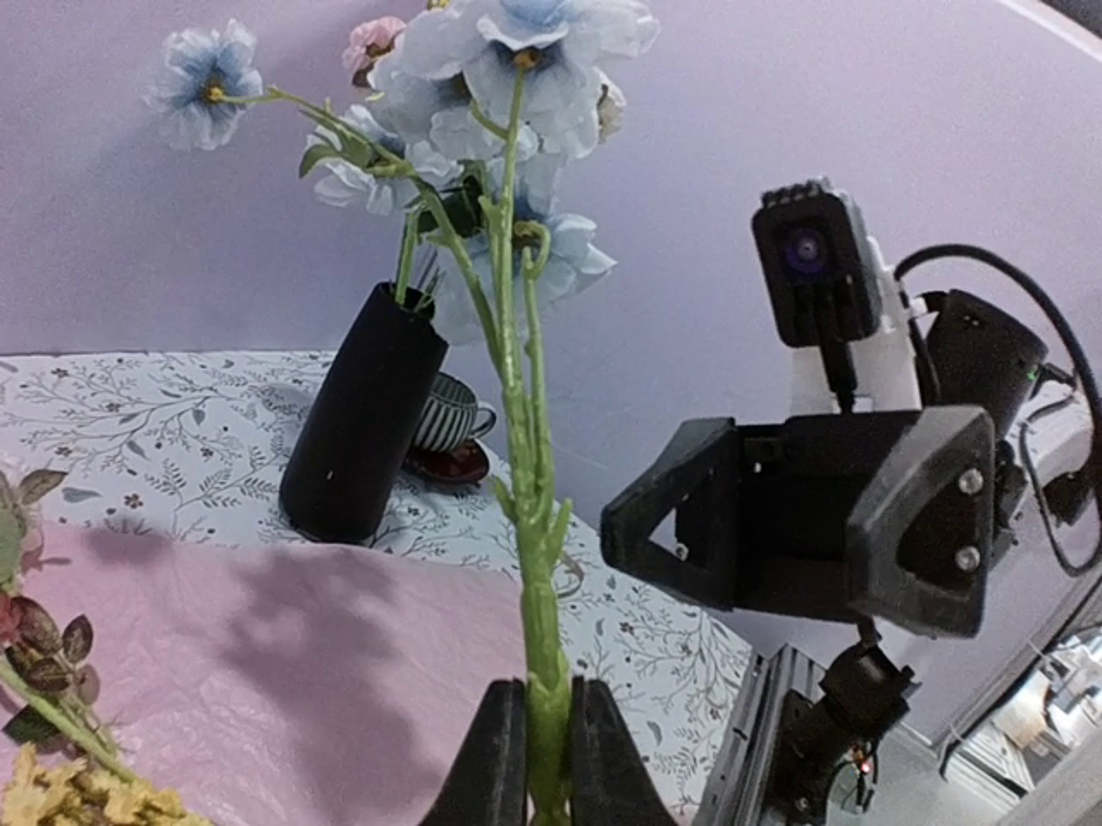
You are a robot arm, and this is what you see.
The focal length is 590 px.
What's the grasp width for the black vase at (362, 422) in millimetres? Roughly is fine.
Answer:
83 mm wide.
Looking at this photo, what's the depth of the black vase at (362, 422) in millimetres? Roughly is fine.
Answer:
Approximately 432 mm.
Please compute the straight-line distance between the stem at (78, 732) and the red saucer at (465, 465). (in millimetres) Roughly is fine.
Answer:
Best guess: 517 mm.
